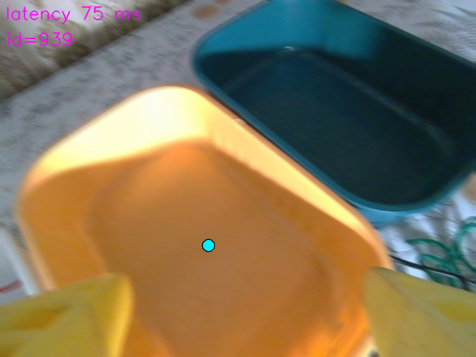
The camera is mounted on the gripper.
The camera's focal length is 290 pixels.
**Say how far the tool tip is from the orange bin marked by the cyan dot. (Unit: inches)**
5.8 in.

